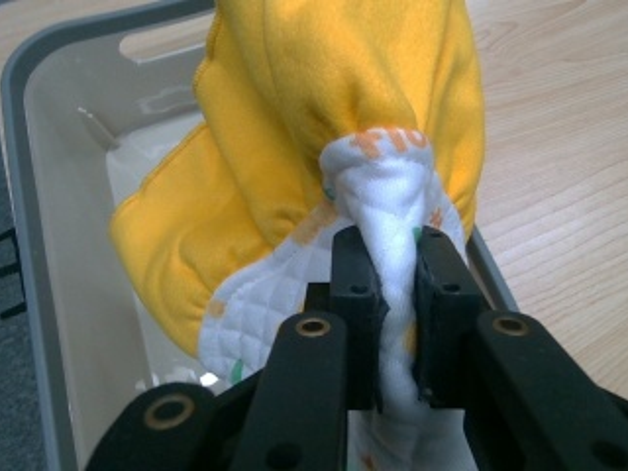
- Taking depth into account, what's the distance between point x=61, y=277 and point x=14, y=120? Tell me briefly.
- Approximately 3 inches.
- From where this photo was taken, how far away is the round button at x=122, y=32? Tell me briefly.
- I don't see a round button.
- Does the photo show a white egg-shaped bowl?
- nope
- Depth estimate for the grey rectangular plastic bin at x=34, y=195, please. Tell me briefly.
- About 8 inches.
